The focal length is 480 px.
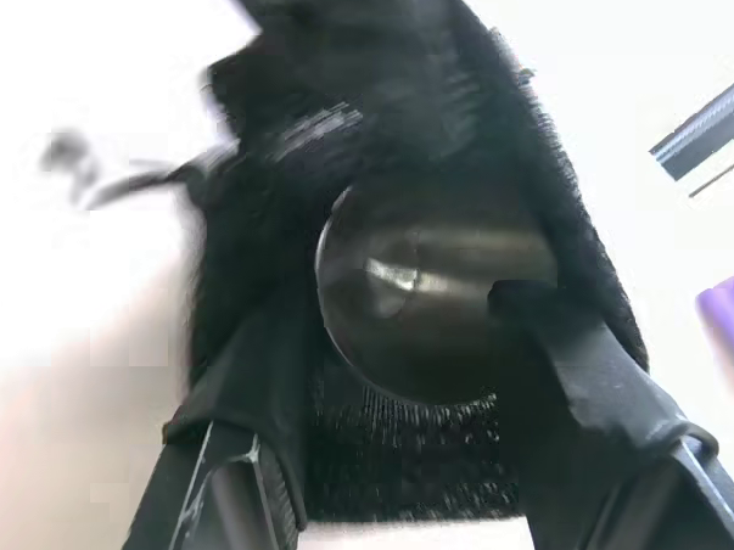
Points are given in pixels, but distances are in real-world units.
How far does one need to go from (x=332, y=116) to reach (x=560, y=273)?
54mm

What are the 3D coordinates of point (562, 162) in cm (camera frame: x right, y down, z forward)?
(3.4, -1.9, 8.2)

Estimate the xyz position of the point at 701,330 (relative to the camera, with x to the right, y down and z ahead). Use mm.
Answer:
(227, 37, 327)

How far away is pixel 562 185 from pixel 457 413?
1.77 inches

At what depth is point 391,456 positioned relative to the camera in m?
0.09

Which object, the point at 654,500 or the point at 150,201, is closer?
the point at 654,500

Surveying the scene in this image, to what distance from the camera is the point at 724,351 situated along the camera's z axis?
329 mm

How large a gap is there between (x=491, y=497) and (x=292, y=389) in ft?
0.14

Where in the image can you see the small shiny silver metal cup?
(430, 286)

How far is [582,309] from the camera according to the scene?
3.01 inches

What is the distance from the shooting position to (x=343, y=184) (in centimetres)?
10.1

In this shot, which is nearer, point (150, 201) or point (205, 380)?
point (205, 380)

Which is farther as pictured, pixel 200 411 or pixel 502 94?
pixel 502 94

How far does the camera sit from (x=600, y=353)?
0.208 ft

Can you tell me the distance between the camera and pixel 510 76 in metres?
0.08

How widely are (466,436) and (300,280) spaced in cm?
4.3

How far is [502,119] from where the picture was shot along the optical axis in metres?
0.09

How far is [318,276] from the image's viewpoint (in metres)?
0.10
